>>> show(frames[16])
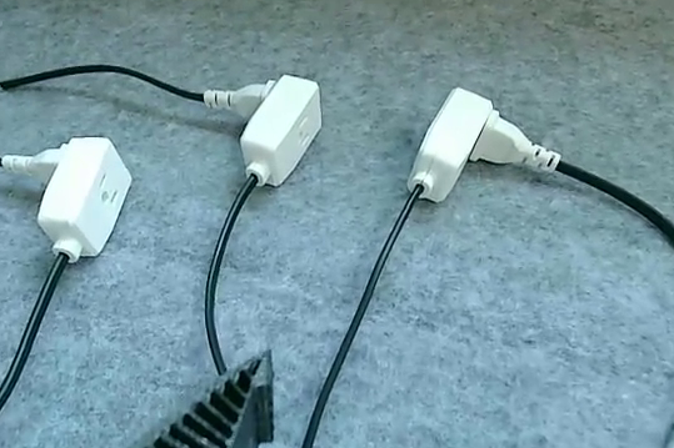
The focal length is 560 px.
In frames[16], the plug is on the left.
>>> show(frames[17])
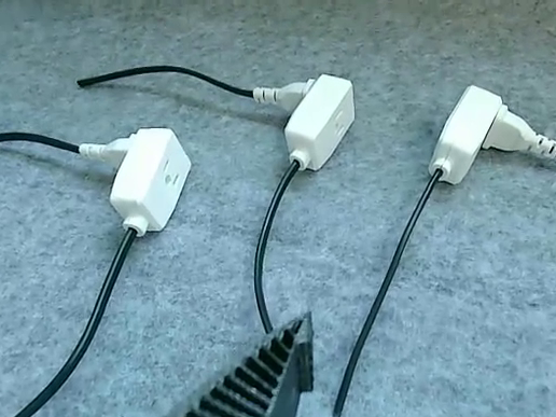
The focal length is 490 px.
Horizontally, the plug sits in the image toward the left.
